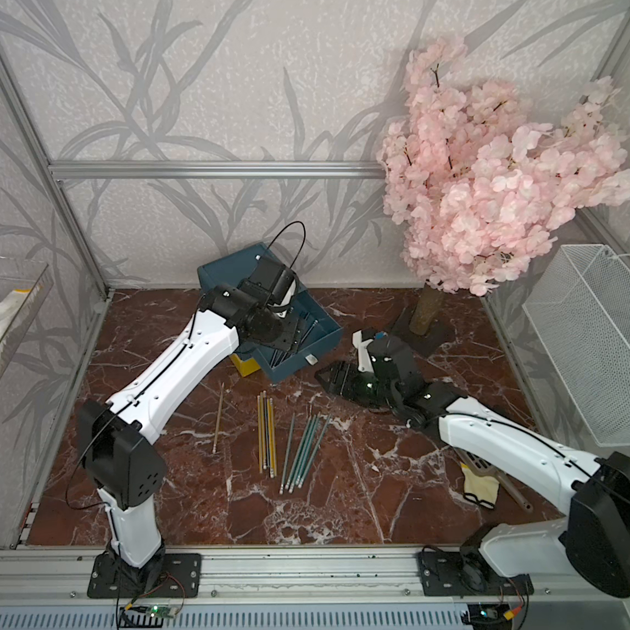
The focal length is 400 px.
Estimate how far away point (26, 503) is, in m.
0.881
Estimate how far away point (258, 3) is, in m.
0.734
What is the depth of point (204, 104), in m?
0.872
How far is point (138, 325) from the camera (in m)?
1.140
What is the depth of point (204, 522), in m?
0.815
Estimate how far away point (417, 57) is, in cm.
72.4
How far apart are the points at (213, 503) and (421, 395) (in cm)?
49.2
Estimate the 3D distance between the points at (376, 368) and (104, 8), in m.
0.811
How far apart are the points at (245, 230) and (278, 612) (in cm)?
87.8
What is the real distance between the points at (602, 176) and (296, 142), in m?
0.587
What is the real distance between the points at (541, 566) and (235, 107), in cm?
96.9
